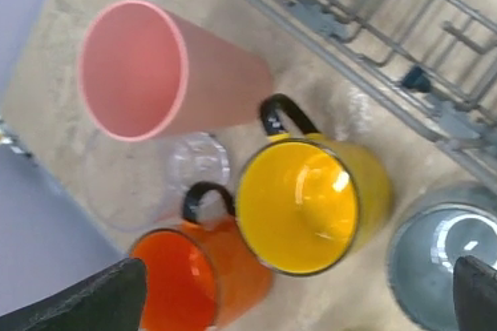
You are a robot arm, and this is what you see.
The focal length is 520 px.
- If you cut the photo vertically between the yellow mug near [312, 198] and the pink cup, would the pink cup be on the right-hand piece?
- no
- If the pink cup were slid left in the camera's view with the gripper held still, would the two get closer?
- no
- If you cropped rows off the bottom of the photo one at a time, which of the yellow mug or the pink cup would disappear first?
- the yellow mug
